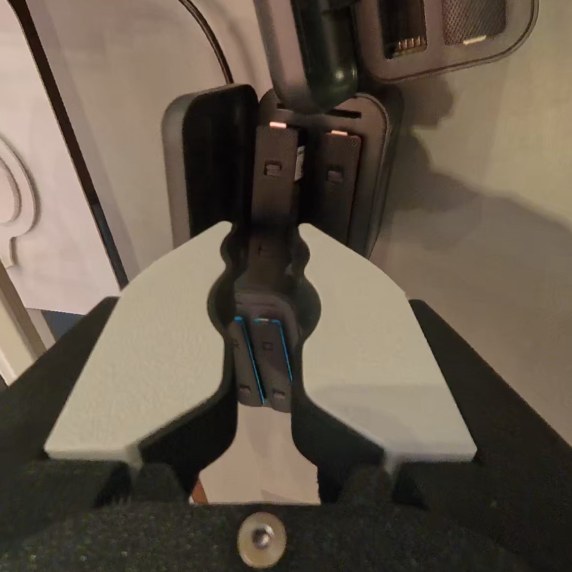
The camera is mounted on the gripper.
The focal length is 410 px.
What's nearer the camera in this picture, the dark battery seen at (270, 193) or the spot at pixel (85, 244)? The dark battery seen at (270, 193)
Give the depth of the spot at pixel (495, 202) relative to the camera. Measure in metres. Approx. 0.180 m
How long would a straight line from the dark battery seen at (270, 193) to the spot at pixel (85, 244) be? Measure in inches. Approx. 7.6 in
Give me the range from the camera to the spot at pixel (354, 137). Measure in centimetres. Approx. 13.2 cm
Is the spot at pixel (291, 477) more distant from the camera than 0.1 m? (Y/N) Y
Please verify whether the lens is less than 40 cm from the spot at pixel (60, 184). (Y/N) Y
